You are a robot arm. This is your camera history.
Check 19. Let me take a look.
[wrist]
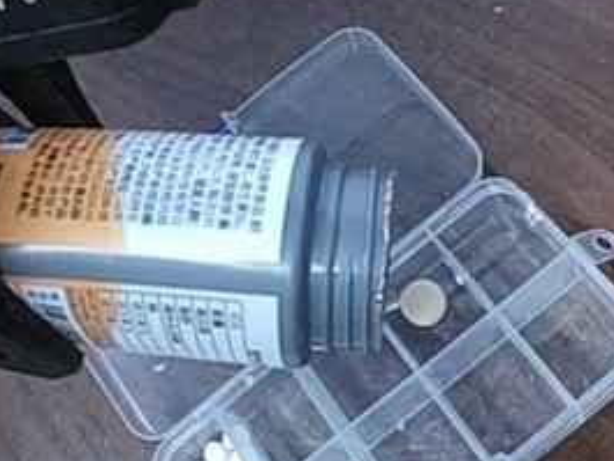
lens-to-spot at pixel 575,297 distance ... 0.19 meters.
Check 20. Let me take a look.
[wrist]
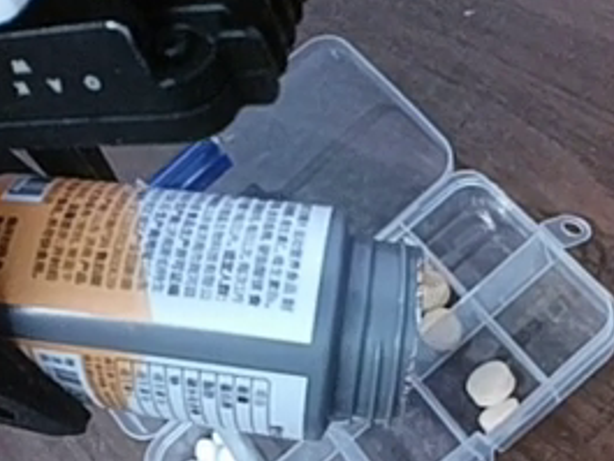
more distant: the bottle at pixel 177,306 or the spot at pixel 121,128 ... The bottle at pixel 177,306.
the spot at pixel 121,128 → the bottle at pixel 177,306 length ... 0.06 meters.
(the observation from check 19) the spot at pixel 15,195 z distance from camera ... 0.16 meters.
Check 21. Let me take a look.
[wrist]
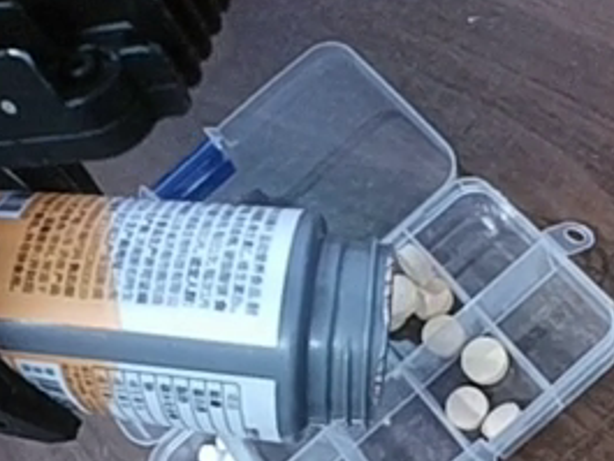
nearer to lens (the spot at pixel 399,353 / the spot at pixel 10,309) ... The spot at pixel 10,309.
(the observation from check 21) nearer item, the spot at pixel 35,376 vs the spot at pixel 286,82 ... The spot at pixel 35,376.
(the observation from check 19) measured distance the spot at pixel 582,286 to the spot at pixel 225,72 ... 0.16 meters.
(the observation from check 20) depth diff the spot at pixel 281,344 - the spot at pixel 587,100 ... -0.08 meters.
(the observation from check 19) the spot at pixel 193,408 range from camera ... 0.23 meters.
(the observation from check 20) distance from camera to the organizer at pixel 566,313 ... 0.20 meters.
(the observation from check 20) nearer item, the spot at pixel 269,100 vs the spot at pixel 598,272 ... The spot at pixel 269,100.
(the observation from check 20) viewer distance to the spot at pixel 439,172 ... 0.24 meters.
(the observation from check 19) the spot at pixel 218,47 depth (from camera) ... 0.30 meters.
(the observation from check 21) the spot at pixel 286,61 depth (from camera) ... 0.29 meters.
